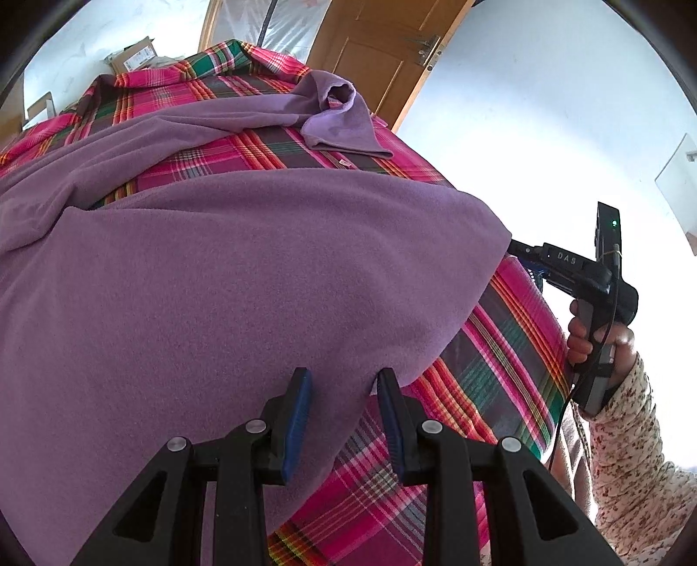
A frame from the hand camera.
| distance pixel (392, 396) to pixel (121, 260) (centimetres) | 16 |
| distance pixel (365, 435) to pixel (431, 460) (centimetres) | 6 |
| distance pixel (390, 470) to pixel (348, 89) (centimetres) | 34 |
| pixel (121, 260) depth value (centimetres) | 11 |
| farther target (pixel (390, 470), pixel (310, 219)) | pixel (310, 219) |
| camera-to-pixel (348, 89) distance (centimetres) | 22 |
| camera depth of pixel (431, 460) (centimetres) | 7 |
| pixel (365, 435) camera distance (centimetres) | 13 |
